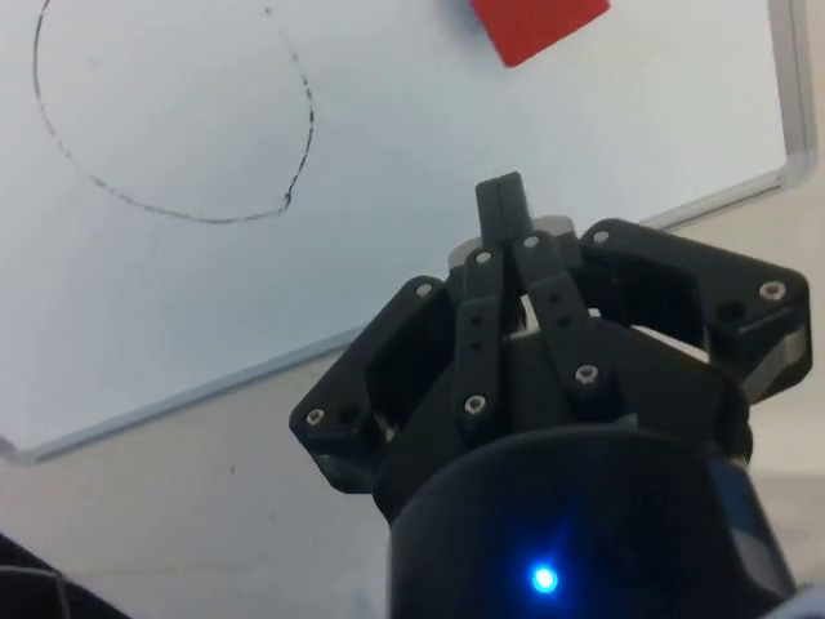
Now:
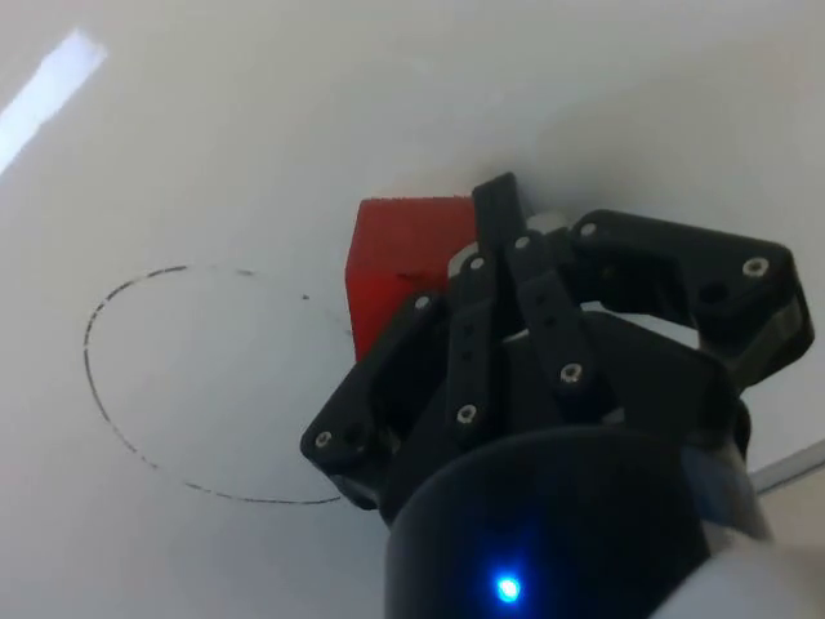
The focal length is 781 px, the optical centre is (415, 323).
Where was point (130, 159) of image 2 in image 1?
out of view
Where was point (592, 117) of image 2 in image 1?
out of view
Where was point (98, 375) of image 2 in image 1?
[44, 47]
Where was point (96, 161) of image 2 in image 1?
out of view
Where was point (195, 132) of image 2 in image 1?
out of view
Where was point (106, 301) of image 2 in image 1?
out of view
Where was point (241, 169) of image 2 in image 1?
out of view
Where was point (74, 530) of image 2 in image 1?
out of view
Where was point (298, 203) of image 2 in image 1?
out of view
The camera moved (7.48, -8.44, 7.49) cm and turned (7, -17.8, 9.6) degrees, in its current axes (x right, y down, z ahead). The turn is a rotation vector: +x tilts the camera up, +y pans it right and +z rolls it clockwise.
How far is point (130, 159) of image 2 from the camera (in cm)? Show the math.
Same point in image 1: out of view, so can't triangulate
Depth by eye ≈ 28.4 cm
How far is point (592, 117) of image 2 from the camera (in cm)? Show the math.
Same point in image 1: out of view, so can't triangulate
Depth by eye ≈ 26.5 cm
